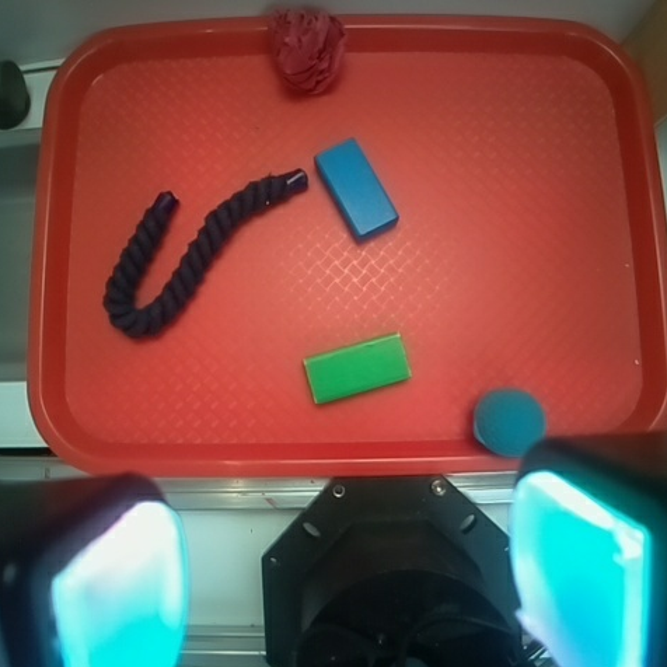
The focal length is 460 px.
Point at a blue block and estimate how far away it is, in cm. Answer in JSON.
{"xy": [355, 188], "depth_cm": 30.6}
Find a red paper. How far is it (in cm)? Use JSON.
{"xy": [307, 49], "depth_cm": 30.2}
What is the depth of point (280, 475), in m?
0.291
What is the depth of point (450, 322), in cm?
30.9
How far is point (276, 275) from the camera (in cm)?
31.1
